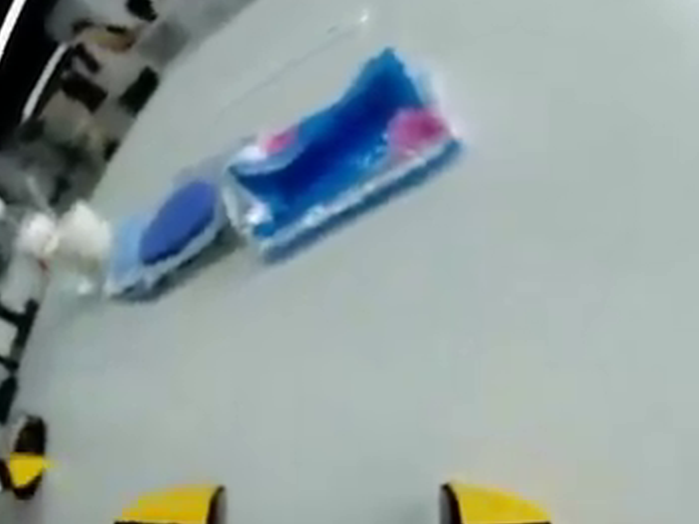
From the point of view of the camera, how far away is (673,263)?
0.366 ft

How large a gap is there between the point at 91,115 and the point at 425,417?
4.29m

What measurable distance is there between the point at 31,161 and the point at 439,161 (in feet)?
15.52

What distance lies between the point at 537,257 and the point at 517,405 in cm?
5.5

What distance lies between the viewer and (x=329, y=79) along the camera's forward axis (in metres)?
0.33

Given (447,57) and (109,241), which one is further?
(109,241)

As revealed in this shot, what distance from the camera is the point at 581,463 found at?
10.1 cm

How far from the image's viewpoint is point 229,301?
250mm

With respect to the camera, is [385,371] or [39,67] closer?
[385,371]

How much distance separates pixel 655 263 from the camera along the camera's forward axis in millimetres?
116

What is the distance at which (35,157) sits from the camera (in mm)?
3414

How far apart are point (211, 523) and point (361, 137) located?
0.20 metres

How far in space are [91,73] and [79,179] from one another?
1330mm

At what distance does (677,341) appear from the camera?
100 millimetres

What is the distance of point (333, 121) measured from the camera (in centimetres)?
22.6

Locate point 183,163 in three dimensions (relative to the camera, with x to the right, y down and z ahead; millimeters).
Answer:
(-192, -119, 461)

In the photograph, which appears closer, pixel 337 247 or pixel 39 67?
pixel 337 247

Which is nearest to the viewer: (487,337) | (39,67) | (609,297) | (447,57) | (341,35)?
(609,297)

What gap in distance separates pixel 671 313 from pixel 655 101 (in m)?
0.10

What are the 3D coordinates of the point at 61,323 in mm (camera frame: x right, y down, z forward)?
(-412, 81, 502)

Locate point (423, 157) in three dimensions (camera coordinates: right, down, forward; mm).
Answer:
(36, -51, 200)

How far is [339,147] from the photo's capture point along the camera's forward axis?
23.1cm

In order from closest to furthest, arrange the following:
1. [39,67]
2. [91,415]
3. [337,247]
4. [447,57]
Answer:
1. [337,247]
2. [447,57]
3. [91,415]
4. [39,67]
